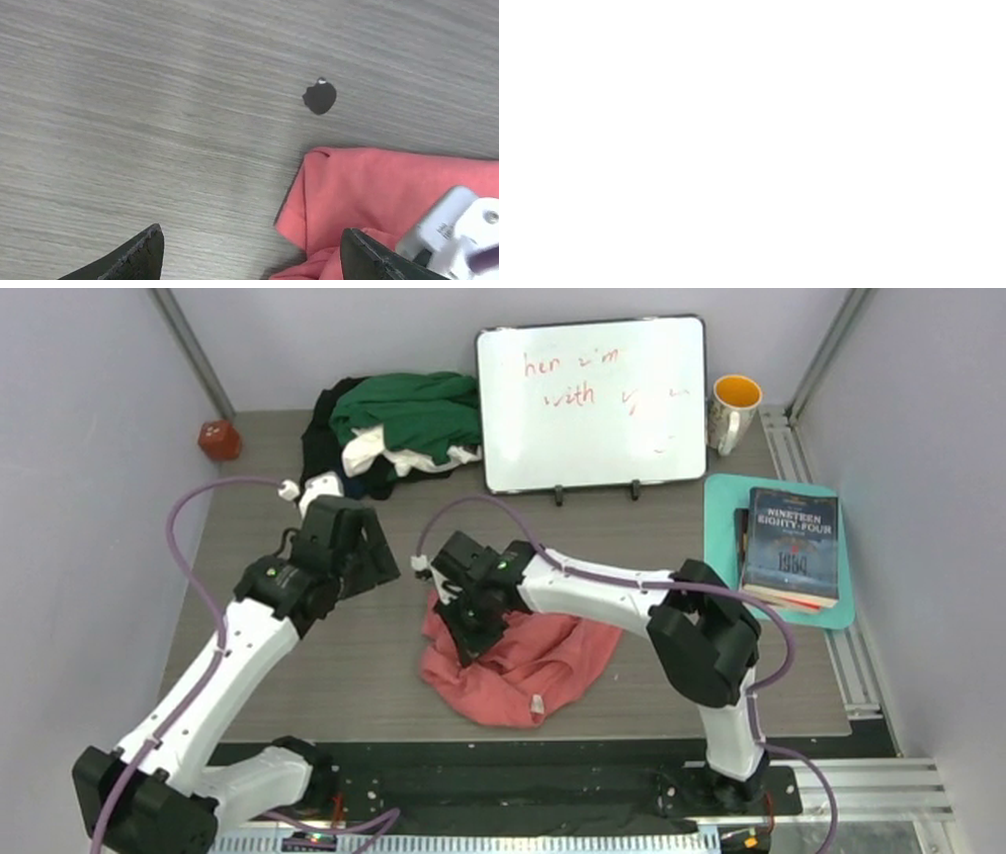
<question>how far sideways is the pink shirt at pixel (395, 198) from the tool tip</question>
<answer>Right 10.9 centimetres</answer>
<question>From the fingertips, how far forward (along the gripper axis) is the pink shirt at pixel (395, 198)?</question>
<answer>11.5 centimetres</answer>
